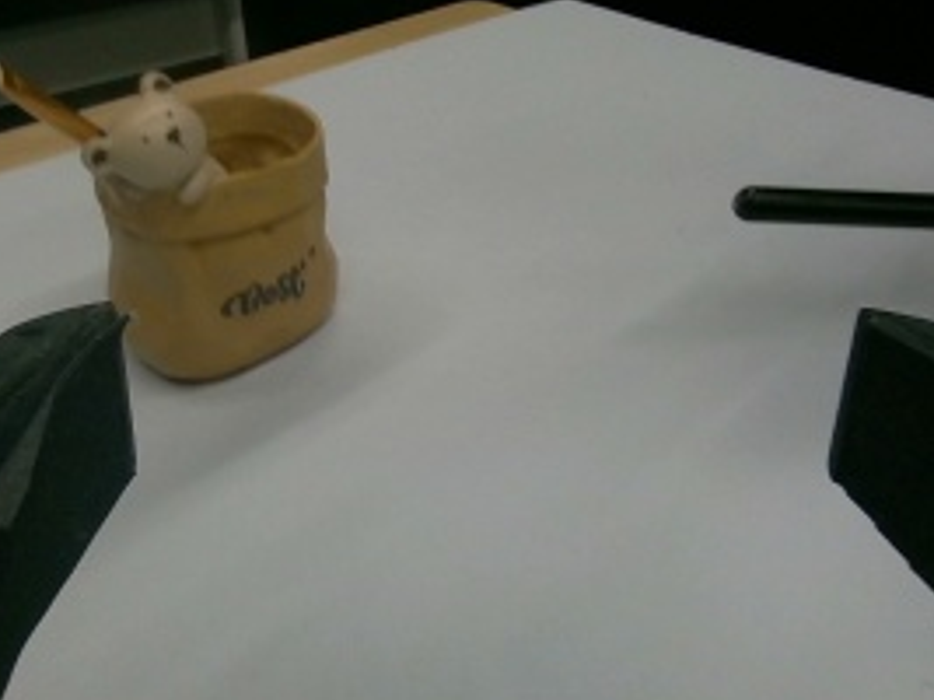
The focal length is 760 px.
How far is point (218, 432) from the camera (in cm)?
25.3
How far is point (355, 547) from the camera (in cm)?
21.7
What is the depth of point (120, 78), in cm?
173.2
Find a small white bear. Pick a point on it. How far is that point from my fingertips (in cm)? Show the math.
Where the fingertips would meet: at (471, 349), depth ≈ 11.4 cm
Small white bear: at (152, 152), depth ≈ 21.1 cm
Ahead = object depth - fingertip depth = 21.1 - 11.4 = 9.7 cm
Right of the fingertips ≈ -8.0 cm
Down from the fingertips ≈ -4.8 cm
Distance = √(ahead² + right² + down²) = √(9.7² + (-8.0)² + (-4.8)²) = 13.5 cm
